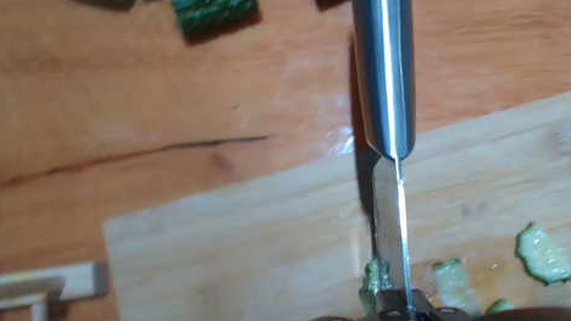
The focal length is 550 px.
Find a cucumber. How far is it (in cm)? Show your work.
Pixel: (549, 265)
Edges: (519, 235), (564, 281)
Span in the image = sqrt((564 - 519)**2 + (281 - 235)**2) = 64 px
Physical span ~ 3.7 cm
Depth = focal length * physical span / span in the image = 550 * 3.7 / 64 = 31.8 cm
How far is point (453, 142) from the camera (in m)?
0.348
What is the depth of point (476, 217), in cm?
33.9
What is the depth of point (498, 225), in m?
0.338
